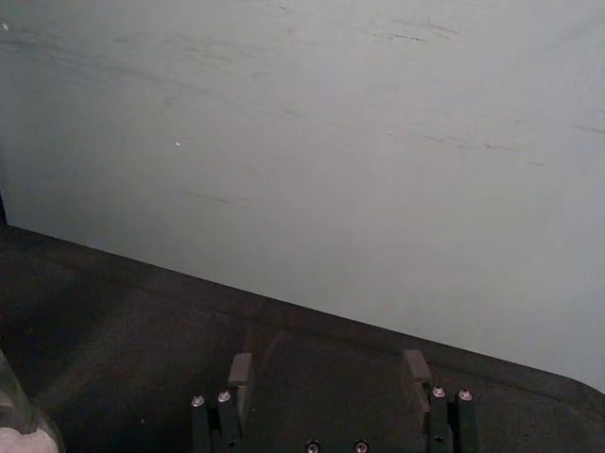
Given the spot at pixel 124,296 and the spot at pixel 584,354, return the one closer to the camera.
spot at pixel 124,296
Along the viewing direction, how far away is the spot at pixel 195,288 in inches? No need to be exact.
15
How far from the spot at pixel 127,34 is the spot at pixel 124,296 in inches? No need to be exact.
18
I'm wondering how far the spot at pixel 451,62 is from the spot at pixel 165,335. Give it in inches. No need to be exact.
19
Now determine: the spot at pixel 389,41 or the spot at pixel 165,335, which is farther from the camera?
spot at pixel 389,41
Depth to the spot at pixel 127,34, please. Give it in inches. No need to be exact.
23
